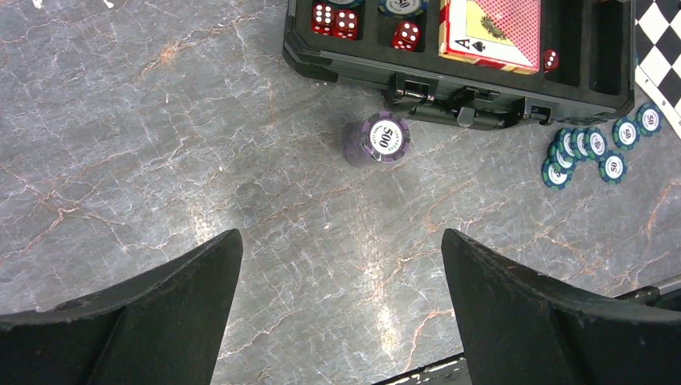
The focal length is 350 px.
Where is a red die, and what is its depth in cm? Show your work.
Position in the image: (407, 32)
Endpoints: (402, 50), (410, 22)
Size in pixels = √((410 − 402)² + (50 − 22)²) = 29 px
True size ≈ 2.2 cm
Depth = focal length × true size ÷ size in pixels = 350 × 2.2 ÷ 29 = 26.6 cm
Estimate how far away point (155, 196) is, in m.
0.29
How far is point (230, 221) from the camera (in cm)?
30.1
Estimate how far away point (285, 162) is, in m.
0.31
